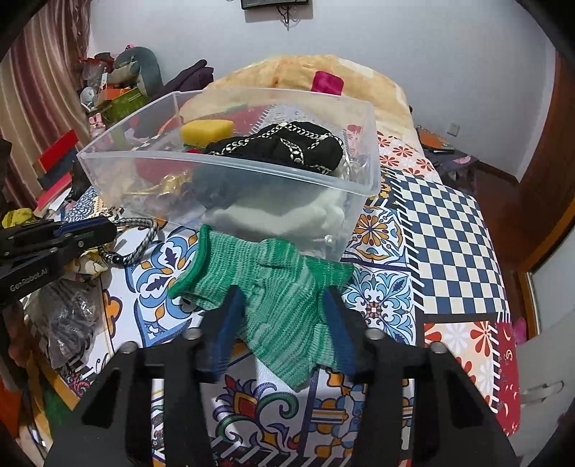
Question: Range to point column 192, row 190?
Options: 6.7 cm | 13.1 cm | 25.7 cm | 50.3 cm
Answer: 13.1 cm

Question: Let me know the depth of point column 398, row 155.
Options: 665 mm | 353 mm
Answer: 353 mm

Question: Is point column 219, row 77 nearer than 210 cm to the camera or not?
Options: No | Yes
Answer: Yes

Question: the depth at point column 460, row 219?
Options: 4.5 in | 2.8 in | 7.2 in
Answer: 7.2 in

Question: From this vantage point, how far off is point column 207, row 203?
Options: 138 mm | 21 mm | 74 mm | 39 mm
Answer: 138 mm

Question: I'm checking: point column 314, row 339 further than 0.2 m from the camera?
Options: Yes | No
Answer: No

